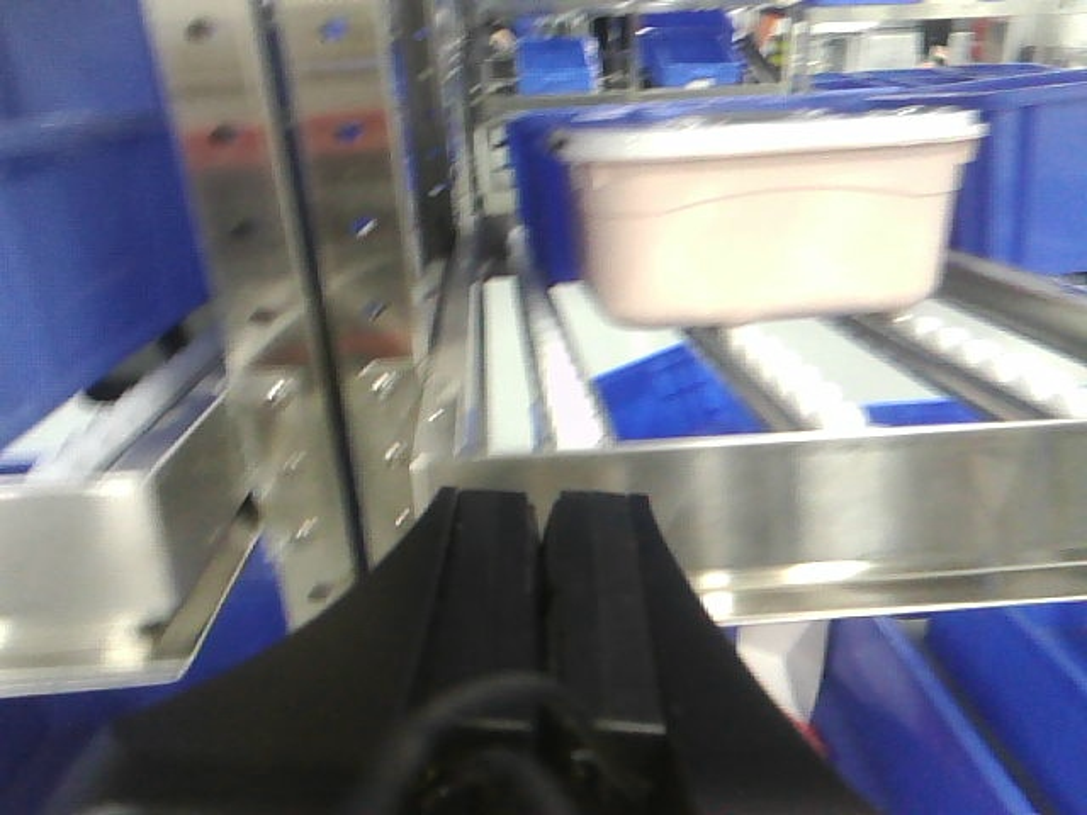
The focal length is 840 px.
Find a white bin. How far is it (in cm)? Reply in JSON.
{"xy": [765, 211], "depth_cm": 64.7}
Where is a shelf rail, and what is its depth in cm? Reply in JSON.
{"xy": [884, 493], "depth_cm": 38.8}
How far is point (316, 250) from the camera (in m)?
0.45
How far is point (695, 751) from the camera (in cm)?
6.6
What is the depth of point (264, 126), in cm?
42.2
